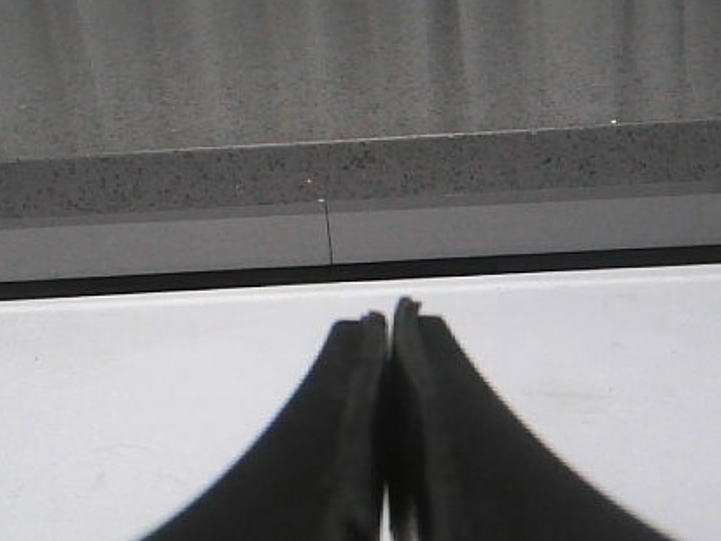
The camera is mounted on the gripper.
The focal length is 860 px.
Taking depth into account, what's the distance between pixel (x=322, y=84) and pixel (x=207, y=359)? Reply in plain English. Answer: The segment joining pixel (x=322, y=84) and pixel (x=207, y=359) has a length of 22.8 centimeters.
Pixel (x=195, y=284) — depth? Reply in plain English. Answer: In camera coordinates, pixel (x=195, y=284) has a depth of 56.3 centimeters.
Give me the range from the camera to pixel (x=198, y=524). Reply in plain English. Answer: The picture puts pixel (x=198, y=524) at a depth of 6.8 centimeters.
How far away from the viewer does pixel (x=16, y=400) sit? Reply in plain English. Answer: From the lens, pixel (x=16, y=400) is about 47.0 centimeters away.
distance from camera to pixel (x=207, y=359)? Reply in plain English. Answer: The z-distance from the camera to pixel (x=207, y=359) is 48.7 centimeters.
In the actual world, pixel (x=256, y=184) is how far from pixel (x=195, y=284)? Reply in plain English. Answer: The segment joining pixel (x=256, y=184) and pixel (x=195, y=284) has a length of 8.7 centimeters.
